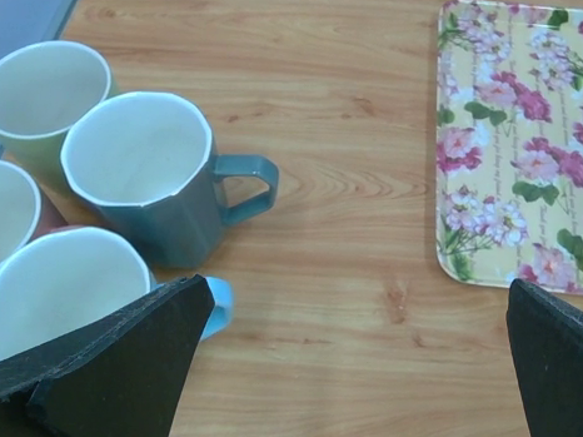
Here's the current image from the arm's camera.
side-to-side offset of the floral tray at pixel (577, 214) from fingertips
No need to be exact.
7 inches right
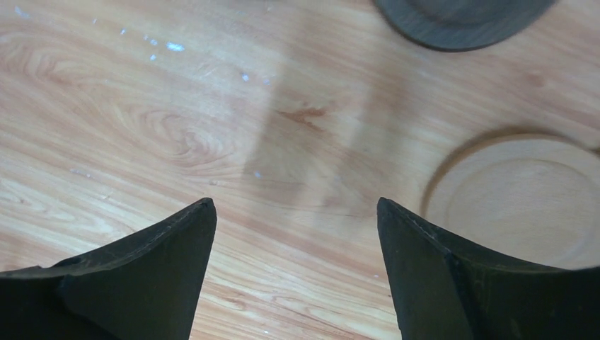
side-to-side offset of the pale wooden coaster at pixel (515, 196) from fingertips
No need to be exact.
5 inches right
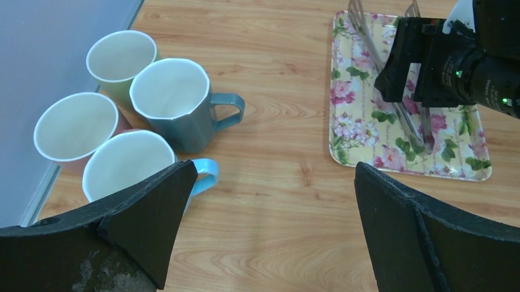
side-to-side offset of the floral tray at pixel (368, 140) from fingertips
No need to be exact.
5 inches right
